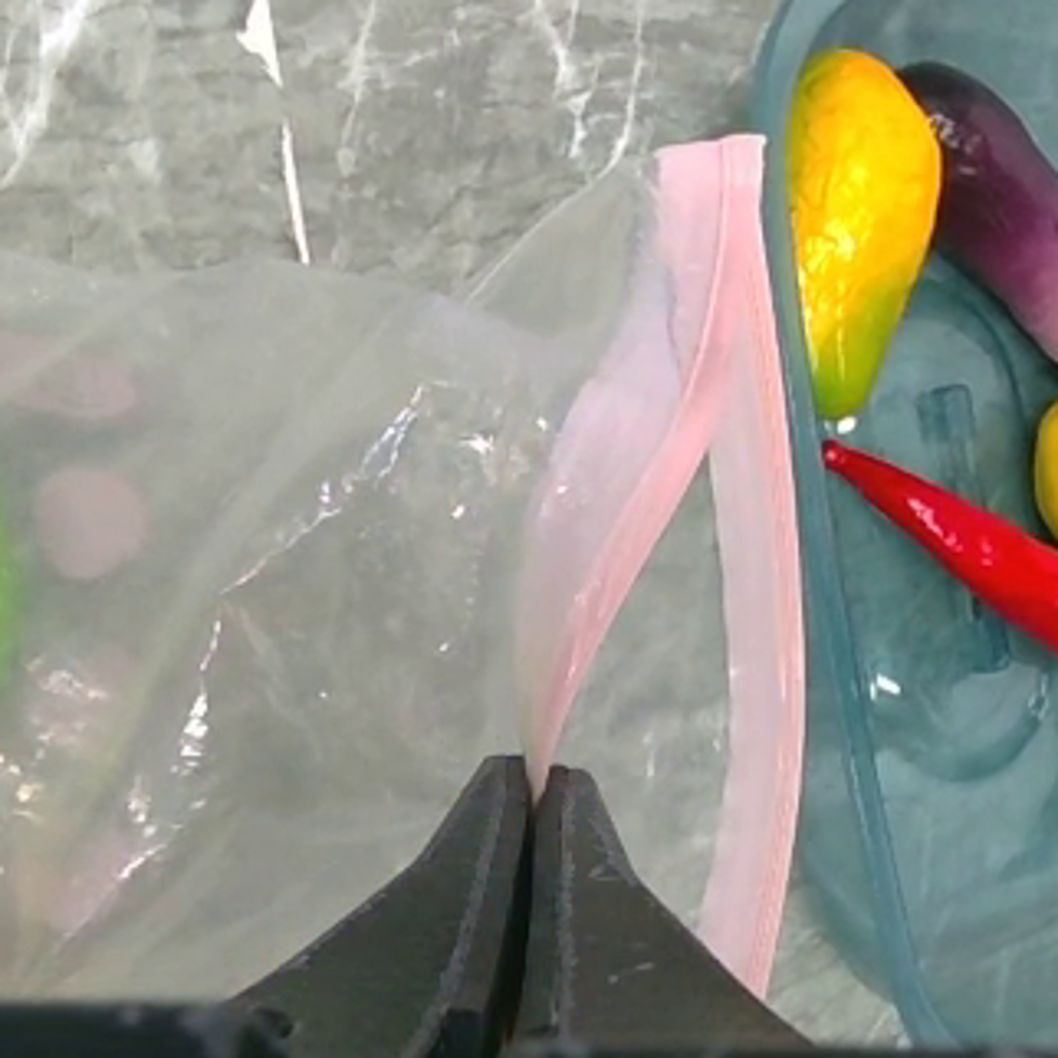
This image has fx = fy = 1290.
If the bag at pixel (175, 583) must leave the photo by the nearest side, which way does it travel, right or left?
left

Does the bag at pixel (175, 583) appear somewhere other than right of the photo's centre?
yes

